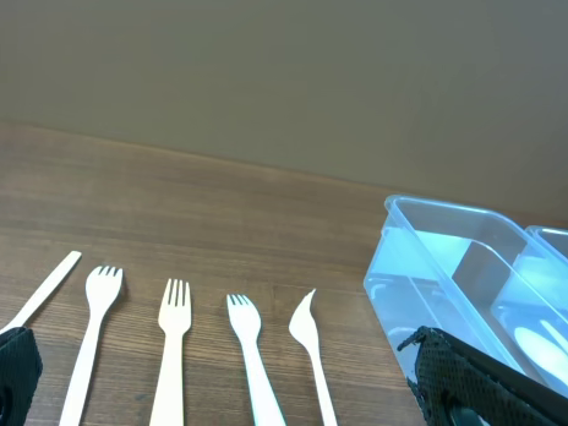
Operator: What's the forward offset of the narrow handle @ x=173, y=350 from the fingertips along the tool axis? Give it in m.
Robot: Roughly 0.147 metres.
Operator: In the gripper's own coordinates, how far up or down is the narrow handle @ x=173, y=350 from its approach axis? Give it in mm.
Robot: The gripper's vertical error to the narrow handle @ x=173, y=350, expressed in its own frame, is 154 millimetres down.
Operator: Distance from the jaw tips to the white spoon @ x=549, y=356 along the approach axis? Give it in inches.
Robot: About 7.1 inches, forward only.
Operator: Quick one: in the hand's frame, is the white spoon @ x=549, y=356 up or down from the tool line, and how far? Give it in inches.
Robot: The up/down move of the end effector in its own frame that lines it up with the white spoon @ x=549, y=356 is 7.8 inches down.
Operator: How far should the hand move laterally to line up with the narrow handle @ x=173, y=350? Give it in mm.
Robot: 41 millimetres left, roughly.
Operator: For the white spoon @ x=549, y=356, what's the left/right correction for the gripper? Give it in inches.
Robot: Roughly 11.0 inches right for the white spoon @ x=549, y=356.
